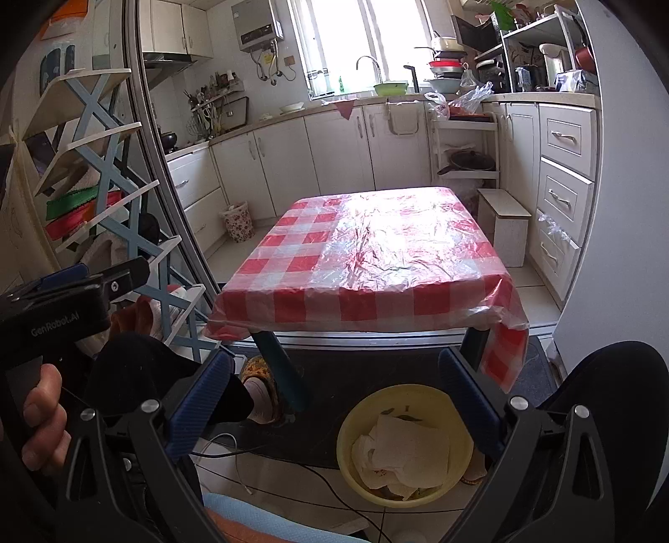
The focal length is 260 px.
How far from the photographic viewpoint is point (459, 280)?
34.8 centimetres

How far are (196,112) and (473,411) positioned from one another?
2.592 metres

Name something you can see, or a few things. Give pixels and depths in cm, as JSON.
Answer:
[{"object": "yellow bin", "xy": [404, 447], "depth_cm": 39.1}, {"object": "dark mat", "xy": [356, 376], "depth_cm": 74.4}, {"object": "small table", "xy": [368, 259], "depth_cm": 45.2}]

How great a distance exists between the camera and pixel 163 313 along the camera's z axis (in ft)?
1.653

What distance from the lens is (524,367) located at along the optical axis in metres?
0.604

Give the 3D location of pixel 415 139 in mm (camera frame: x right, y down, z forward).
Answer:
(490, -841, 1321)

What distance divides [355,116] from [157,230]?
1301mm

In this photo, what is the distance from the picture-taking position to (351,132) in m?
1.387

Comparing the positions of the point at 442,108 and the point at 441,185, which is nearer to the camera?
the point at 442,108

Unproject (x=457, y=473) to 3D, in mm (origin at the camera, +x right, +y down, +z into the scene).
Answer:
(202, 317, 293)

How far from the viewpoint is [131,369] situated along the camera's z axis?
23.0cm

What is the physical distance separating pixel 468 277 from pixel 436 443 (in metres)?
0.321

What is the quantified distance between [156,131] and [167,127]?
1.652m

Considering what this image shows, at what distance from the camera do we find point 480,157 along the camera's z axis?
3.813 ft

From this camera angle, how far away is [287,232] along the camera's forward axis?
24.69 inches

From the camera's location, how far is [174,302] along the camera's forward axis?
1.795 ft

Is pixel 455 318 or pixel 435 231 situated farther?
pixel 435 231

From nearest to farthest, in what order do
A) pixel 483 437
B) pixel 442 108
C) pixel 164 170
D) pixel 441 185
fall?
pixel 483 437 < pixel 164 170 < pixel 442 108 < pixel 441 185
